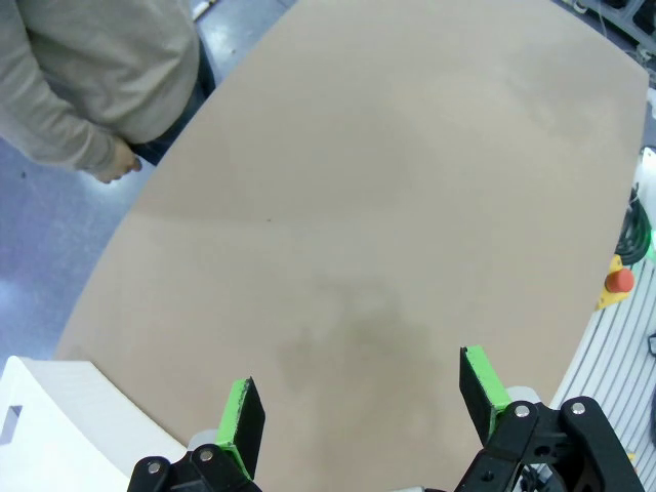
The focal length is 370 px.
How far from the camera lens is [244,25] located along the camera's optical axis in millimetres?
1560

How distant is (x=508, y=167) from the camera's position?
437 millimetres

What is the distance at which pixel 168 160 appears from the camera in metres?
0.47

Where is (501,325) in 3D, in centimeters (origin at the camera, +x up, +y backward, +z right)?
(-8.7, -40.4, 20.5)

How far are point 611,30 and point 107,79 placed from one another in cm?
239.6

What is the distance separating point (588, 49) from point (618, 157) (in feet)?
0.70

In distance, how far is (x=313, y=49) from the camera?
483mm

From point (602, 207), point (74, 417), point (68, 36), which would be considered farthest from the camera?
point (602, 207)

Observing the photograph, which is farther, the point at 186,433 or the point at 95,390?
the point at 186,433

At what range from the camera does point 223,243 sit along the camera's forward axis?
17.33 inches

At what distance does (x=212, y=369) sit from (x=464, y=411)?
30.3cm

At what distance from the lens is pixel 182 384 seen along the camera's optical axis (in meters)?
0.41

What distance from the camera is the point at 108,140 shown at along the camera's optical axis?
0.53m

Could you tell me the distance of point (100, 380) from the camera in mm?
397

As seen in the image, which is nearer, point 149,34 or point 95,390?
point 95,390

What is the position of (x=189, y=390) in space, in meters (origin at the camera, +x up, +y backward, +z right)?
(-0.169, -0.414, -0.170)

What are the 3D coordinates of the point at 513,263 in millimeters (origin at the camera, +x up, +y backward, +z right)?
(-15, -416, 224)

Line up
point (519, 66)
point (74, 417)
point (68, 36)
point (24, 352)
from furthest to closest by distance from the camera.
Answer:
1. point (24, 352)
2. point (519, 66)
3. point (68, 36)
4. point (74, 417)

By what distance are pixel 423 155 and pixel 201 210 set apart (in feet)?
0.94

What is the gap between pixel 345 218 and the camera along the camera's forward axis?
1.431 feet

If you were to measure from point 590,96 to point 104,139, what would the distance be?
2.589 ft

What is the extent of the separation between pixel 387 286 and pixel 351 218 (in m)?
0.09

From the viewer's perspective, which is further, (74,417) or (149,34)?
(149,34)
